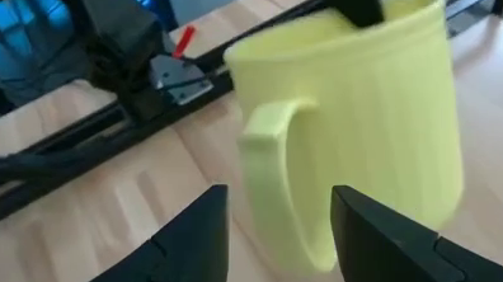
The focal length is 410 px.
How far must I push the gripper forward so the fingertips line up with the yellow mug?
31 mm.
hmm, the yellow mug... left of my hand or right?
Right.
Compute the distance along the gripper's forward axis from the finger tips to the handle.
13 mm.
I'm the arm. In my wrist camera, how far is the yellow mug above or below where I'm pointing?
Up by 19 mm.
